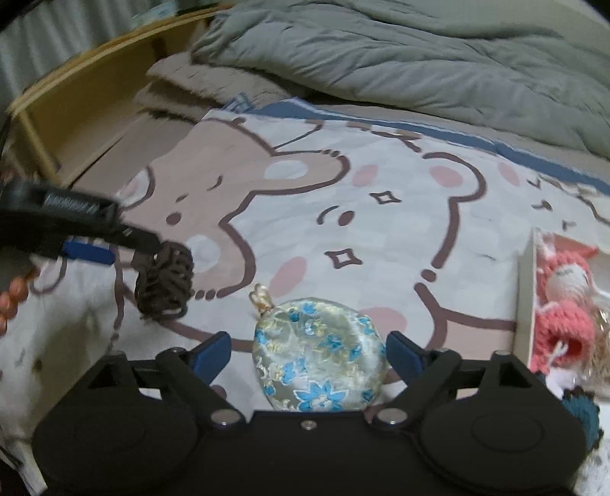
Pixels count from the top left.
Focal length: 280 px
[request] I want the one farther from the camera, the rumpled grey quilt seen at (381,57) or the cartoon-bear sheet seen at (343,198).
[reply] The rumpled grey quilt.
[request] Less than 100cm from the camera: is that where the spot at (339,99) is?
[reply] Yes.
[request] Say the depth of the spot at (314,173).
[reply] 36.7cm.
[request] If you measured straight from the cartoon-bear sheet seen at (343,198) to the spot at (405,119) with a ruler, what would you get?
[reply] 28.3cm.
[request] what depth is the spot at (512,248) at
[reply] 24.2cm.
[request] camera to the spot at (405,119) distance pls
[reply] 46.7cm.
